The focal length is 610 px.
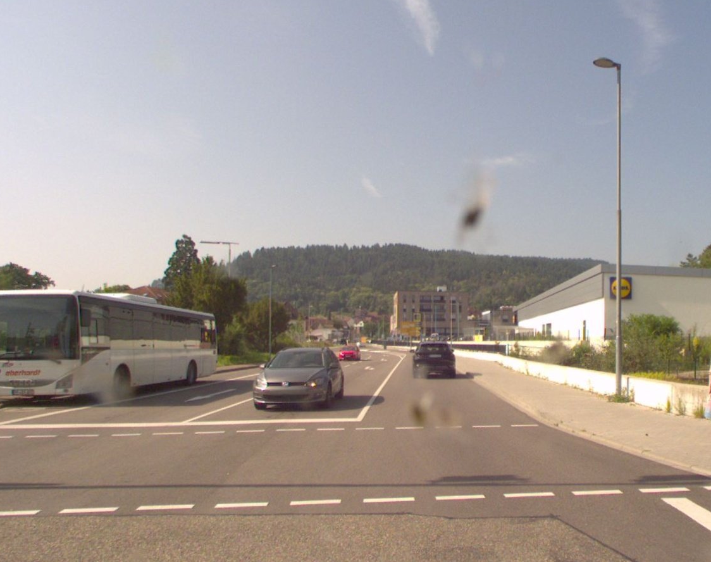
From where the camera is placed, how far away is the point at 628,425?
9.73m

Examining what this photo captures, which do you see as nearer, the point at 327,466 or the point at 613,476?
the point at 613,476

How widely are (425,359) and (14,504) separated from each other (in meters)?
20.2

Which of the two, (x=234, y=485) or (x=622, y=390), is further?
(x=622, y=390)

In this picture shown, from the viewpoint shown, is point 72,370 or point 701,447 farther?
point 72,370

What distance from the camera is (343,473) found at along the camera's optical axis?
7.06 m

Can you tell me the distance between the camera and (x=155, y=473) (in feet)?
24.7

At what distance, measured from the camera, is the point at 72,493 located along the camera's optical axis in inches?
265

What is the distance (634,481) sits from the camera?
6.03 metres

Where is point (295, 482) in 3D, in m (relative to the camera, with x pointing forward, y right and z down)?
(6.63, -0.62, 2.17)

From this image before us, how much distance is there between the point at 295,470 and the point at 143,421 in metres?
6.76

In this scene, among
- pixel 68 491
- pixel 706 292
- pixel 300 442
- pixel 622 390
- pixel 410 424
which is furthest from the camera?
pixel 706 292

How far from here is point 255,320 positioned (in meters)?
60.5

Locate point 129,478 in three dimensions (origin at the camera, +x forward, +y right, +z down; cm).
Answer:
(739, -258, 230)

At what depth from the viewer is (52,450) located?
9541 mm

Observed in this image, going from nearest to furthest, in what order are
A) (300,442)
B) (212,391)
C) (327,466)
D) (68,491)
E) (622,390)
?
1. (68,491)
2. (327,466)
3. (300,442)
4. (622,390)
5. (212,391)

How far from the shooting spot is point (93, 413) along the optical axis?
14.9 m

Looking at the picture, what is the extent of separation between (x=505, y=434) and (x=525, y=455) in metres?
1.73

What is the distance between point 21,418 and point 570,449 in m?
11.9

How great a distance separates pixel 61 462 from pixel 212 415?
5094 millimetres

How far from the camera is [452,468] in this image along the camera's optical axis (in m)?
7.01

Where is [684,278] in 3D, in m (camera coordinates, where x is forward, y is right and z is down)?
(51.98, 29.72, -0.24)

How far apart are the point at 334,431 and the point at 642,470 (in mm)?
5325
